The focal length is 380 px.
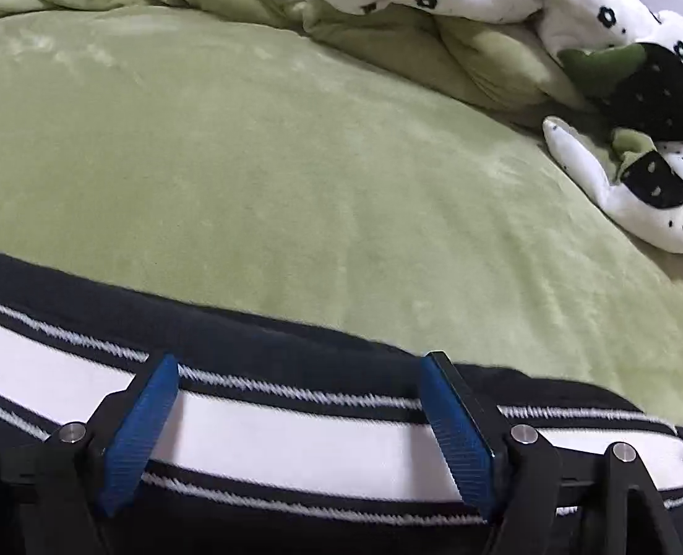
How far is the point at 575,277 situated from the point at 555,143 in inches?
9.17

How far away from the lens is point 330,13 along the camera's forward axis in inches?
16.94

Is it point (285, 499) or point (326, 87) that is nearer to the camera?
point (285, 499)

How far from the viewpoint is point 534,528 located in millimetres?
51

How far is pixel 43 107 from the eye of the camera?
0.234 meters

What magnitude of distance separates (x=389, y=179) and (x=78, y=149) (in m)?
0.229

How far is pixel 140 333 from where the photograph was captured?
0.125 meters

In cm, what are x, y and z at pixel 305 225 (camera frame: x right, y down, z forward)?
(-2.1, -3.0, 22.1)

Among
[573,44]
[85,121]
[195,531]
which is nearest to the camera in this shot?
[195,531]

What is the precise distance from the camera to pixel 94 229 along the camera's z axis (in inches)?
6.96

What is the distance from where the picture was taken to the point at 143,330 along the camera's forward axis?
0.126 metres

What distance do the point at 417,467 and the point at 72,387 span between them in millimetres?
122

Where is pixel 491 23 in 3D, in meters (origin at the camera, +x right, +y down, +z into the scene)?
(0.197, -0.308, 0.373)

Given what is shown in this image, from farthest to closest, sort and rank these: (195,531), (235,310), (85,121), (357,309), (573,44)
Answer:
(573,44), (85,121), (357,309), (235,310), (195,531)

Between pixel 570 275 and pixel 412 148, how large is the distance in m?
0.170

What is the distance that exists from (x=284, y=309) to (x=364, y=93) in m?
0.290

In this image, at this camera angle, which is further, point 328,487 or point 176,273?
point 176,273

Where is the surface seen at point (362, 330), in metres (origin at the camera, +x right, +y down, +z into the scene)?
(0.010, 0.025, 0.182)

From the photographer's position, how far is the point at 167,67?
0.317 meters

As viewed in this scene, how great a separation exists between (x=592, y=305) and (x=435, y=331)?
5.98 inches

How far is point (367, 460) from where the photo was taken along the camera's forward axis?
118 mm

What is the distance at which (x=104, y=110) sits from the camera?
24.8cm

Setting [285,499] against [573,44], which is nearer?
[285,499]
